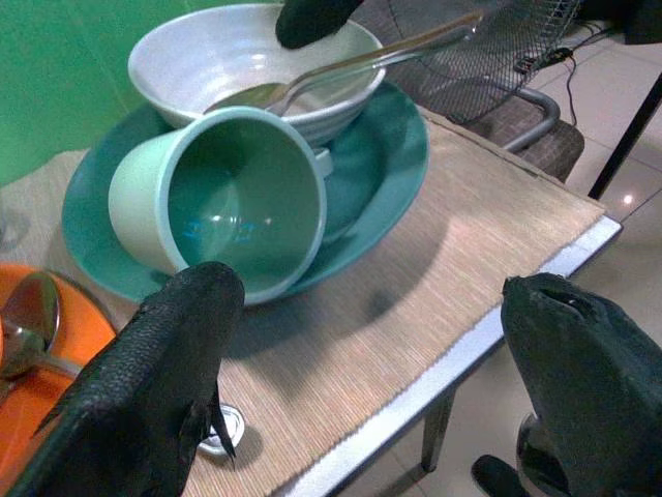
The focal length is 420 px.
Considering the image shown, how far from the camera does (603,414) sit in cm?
6.5

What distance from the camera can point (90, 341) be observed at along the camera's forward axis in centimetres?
21.9

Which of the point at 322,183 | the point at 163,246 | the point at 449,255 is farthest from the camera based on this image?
the point at 449,255

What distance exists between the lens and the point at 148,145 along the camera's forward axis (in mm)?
193

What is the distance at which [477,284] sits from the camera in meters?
0.216

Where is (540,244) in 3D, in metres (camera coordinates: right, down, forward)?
(0.111, -0.003, 0.225)

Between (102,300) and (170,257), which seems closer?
(170,257)

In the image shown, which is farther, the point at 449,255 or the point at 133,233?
the point at 449,255

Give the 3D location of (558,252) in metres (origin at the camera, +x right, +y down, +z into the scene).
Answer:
(0.118, 0.000, 0.221)

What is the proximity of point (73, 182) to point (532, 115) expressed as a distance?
0.661 meters

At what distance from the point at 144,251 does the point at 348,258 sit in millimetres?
91

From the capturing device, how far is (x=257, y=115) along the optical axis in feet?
0.568

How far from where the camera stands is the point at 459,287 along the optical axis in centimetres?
21.6

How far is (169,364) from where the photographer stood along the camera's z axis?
2.53 inches

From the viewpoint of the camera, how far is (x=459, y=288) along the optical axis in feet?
0.709

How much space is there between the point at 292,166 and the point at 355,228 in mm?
45

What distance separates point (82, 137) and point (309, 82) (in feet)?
0.655

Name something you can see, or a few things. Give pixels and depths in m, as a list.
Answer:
- tipped mug (222, 202): 0.227 m
